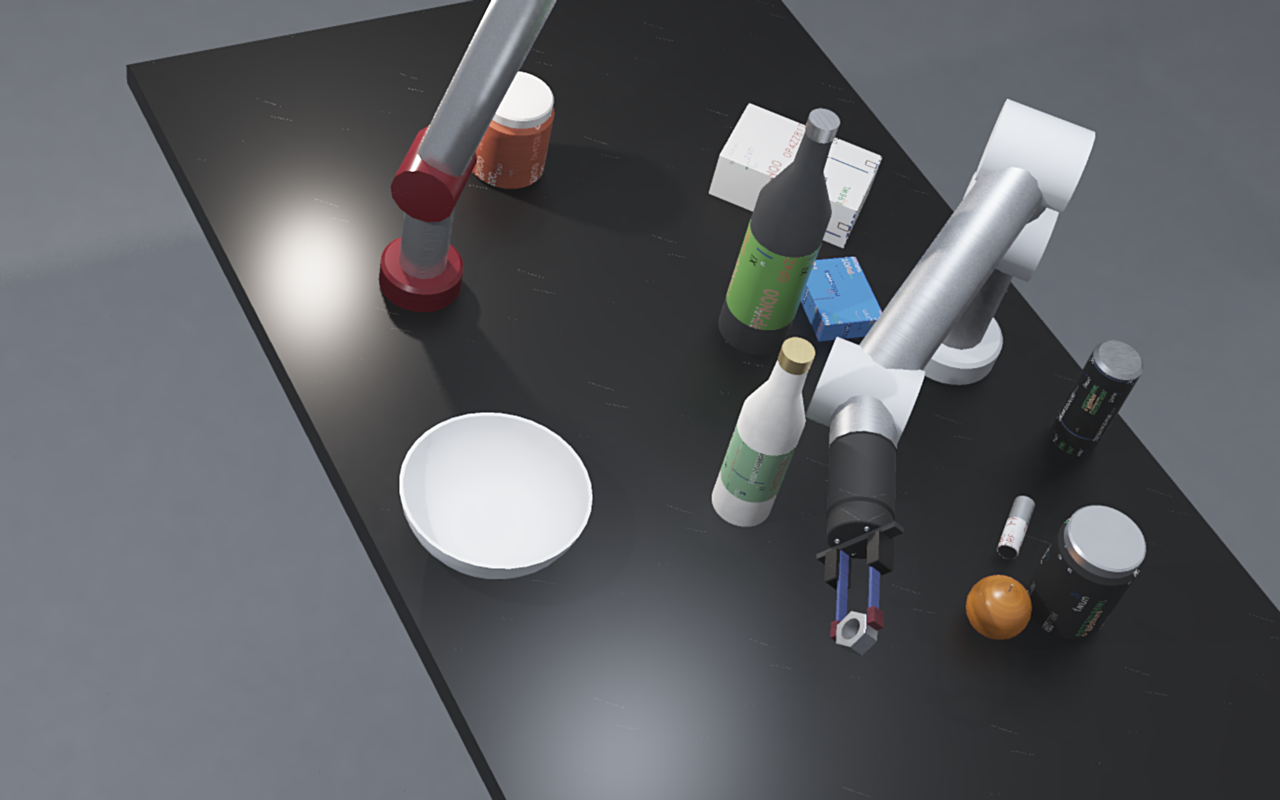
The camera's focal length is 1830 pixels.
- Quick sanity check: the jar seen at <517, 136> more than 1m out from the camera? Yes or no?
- Yes
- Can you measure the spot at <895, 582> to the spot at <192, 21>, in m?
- 2.08m
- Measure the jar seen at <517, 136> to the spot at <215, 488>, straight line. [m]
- 0.97m
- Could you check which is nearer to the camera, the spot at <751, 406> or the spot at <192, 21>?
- The spot at <751, 406>
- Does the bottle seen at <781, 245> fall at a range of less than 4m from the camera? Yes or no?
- Yes
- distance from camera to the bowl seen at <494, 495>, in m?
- 1.76m
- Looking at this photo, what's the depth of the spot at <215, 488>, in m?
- 2.70m
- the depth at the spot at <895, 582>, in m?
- 1.79m
